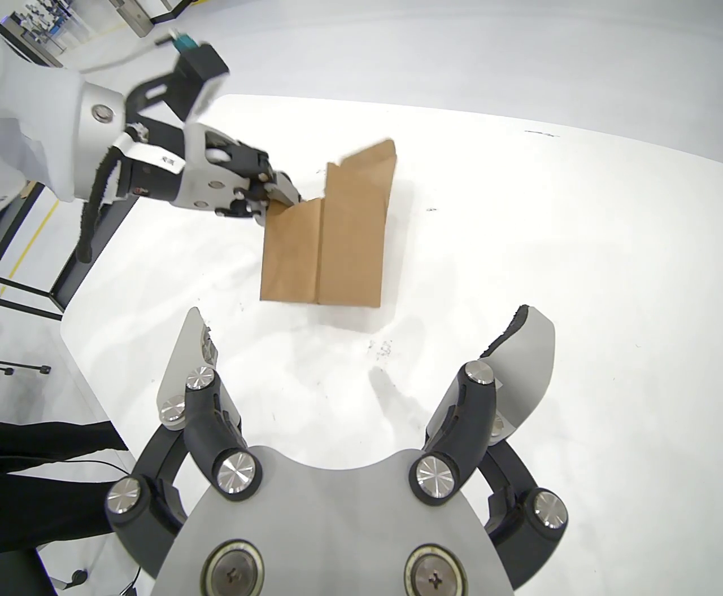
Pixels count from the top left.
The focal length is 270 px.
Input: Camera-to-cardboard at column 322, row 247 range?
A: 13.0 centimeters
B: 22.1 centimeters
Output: B
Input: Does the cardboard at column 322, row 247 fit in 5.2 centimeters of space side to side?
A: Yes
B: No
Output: B
